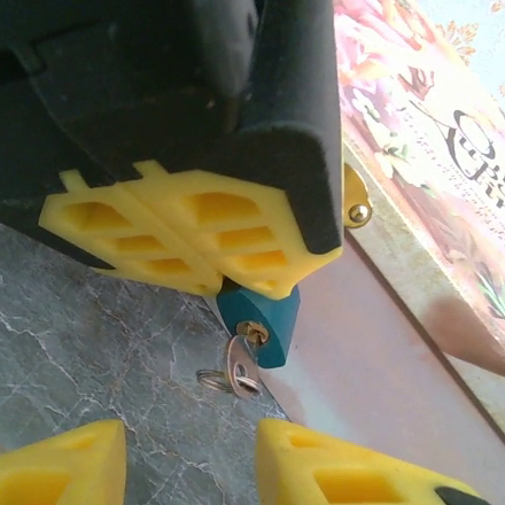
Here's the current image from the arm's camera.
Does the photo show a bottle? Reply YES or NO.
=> NO
